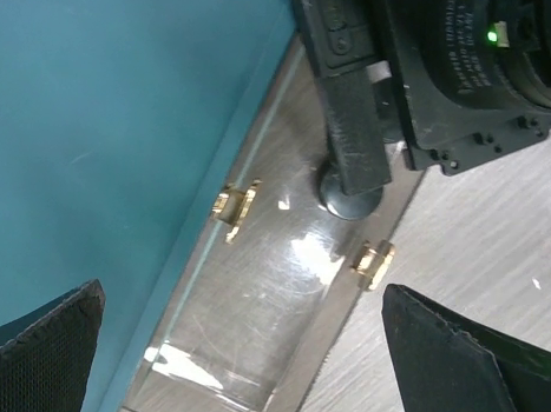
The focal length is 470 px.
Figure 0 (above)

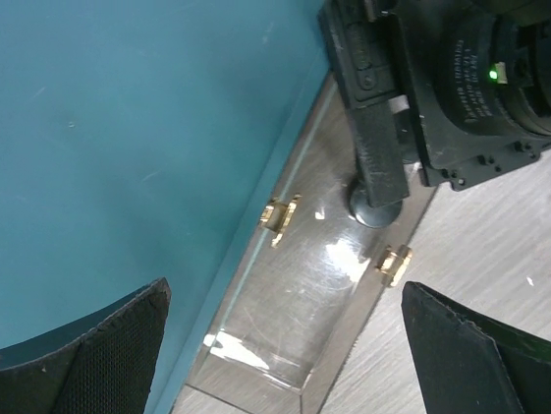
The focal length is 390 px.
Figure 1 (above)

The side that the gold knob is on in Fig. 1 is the right.
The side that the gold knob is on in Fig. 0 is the right.
